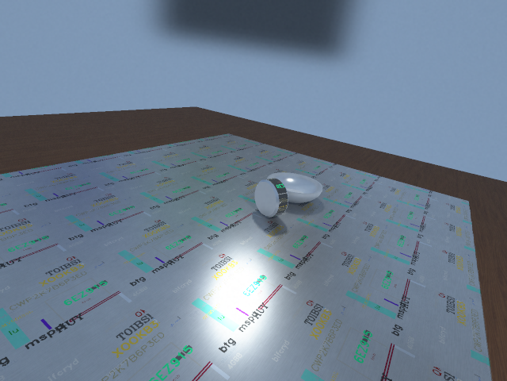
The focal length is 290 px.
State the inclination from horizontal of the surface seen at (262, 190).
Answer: Roughly 90°.
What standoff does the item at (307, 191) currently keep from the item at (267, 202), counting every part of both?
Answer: Roughly 36 mm.
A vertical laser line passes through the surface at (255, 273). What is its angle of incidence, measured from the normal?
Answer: Roughly 0°.
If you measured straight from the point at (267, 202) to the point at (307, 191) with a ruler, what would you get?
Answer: Roughly 204 mm.
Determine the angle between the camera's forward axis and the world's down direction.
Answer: Roughly 67°.
